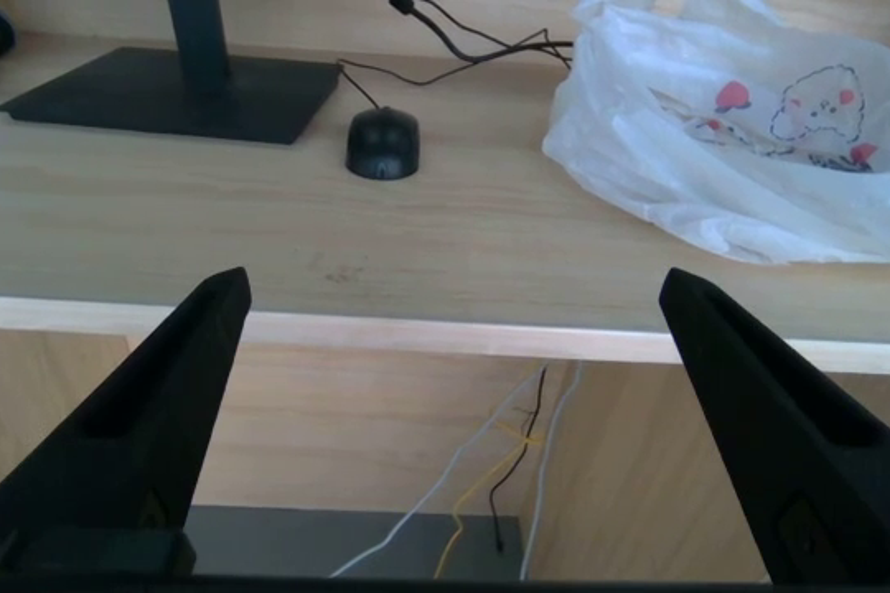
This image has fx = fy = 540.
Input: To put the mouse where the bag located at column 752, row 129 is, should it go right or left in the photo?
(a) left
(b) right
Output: (b)
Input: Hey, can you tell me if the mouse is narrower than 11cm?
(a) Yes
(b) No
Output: (a)
